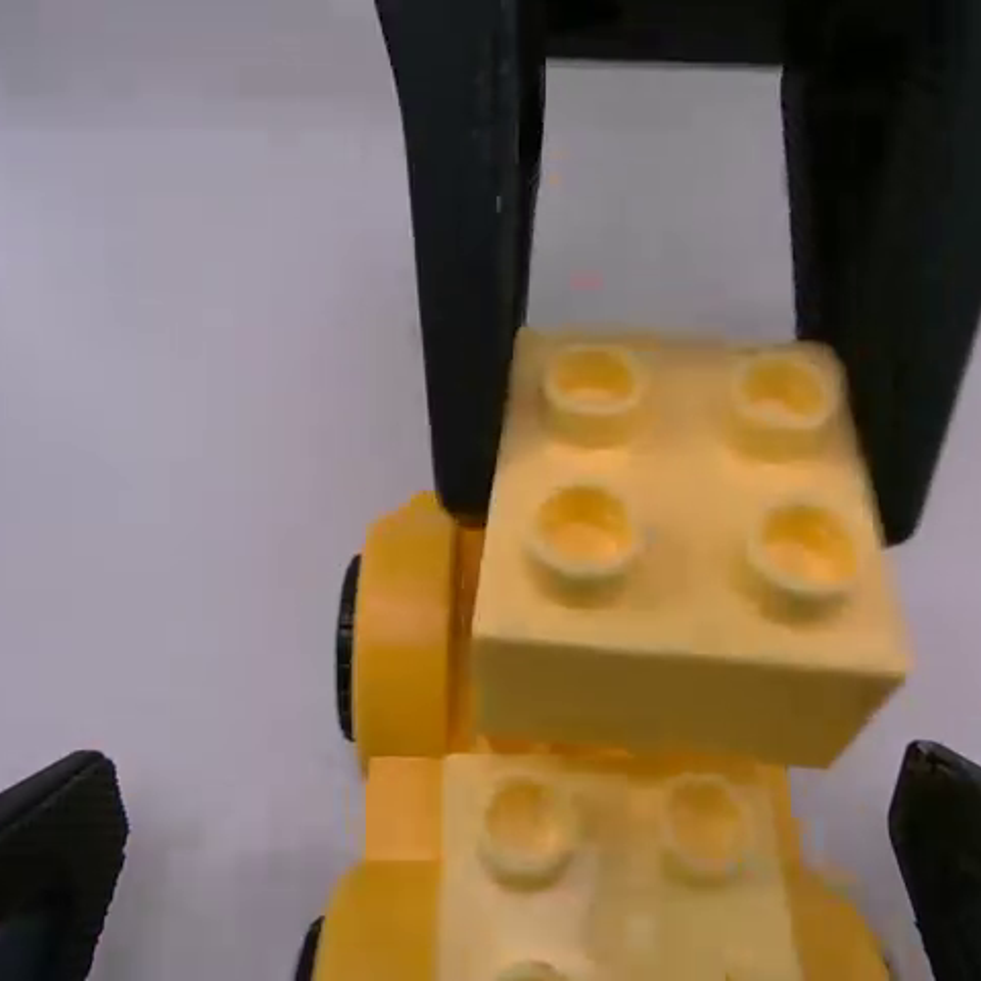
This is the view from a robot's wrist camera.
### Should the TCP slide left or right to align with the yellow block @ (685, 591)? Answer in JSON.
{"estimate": "right"}

